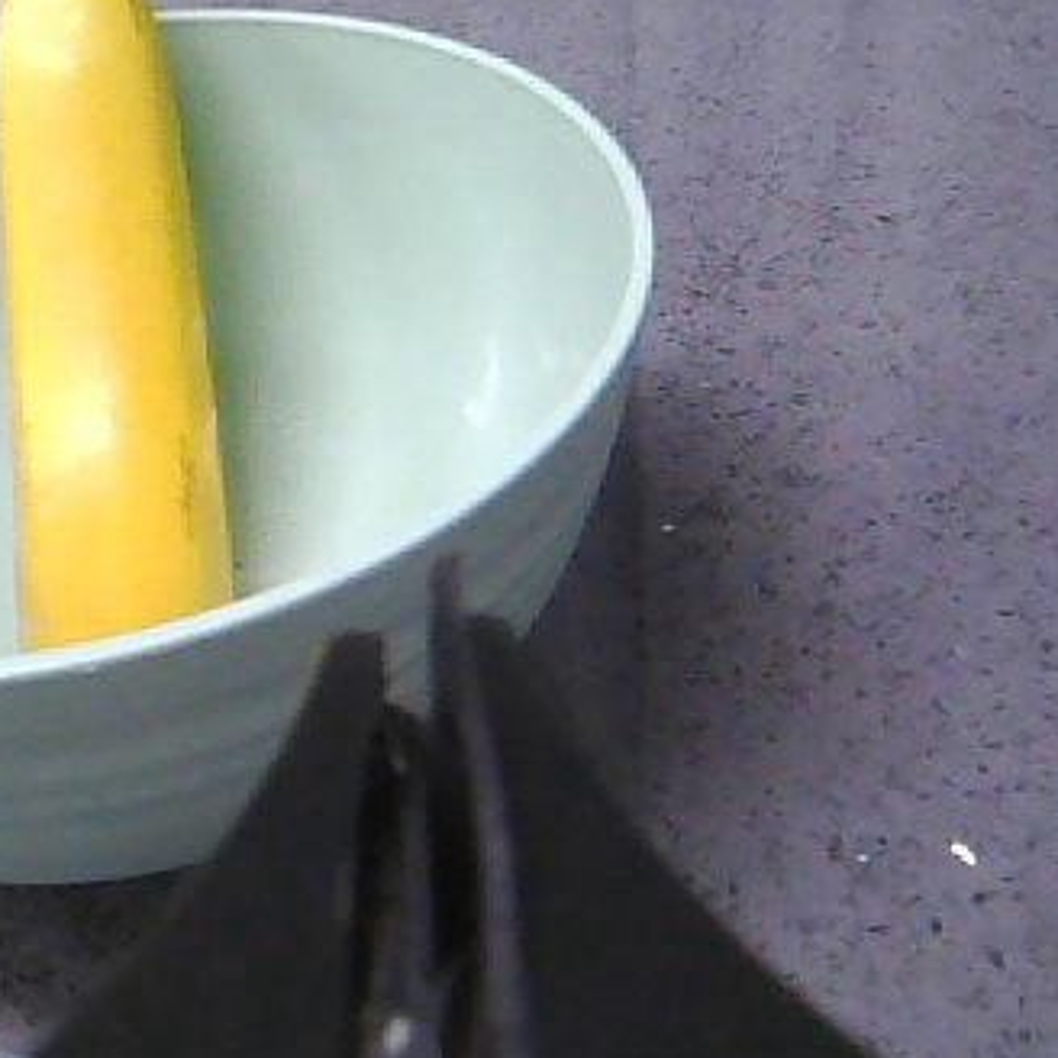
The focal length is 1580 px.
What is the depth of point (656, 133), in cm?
49.1
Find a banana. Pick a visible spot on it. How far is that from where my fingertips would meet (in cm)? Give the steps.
Where the fingertips would meet: pixel (430, 750), depth ~ 11.7 cm
Banana: pixel (117, 430), depth ~ 29.5 cm
Forward = object depth - fingertip depth = 29.5 - 11.7 = 17.8 cm
Right of the fingertips ~ -5.4 cm
Down from the fingertips ~ -1.0 cm
Straight-line distance = sqrt(forward**2 + right**2 + down**2) = sqrt(17.8**2 + (-5.4)**2 + (-1.0)**2) = 18.6 cm
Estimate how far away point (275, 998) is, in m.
0.07
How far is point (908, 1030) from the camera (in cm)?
25.0
